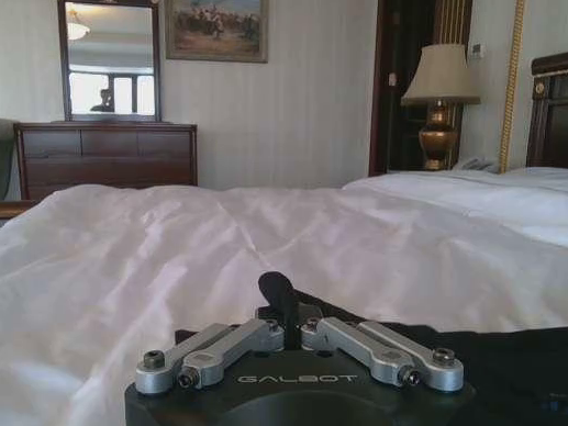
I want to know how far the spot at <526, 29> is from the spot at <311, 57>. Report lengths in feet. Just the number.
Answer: 5.7
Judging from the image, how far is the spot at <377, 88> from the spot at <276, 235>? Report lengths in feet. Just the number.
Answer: 10.4
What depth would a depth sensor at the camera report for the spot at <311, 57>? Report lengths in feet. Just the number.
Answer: 11.9
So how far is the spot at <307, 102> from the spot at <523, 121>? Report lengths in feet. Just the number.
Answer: 5.9
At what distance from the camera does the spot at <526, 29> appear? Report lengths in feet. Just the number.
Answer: 7.4
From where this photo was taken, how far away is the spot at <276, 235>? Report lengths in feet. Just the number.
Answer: 2.8
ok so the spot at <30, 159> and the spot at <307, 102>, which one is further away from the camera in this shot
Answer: spot at <307, 102>
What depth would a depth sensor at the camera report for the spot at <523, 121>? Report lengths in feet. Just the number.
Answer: 7.5
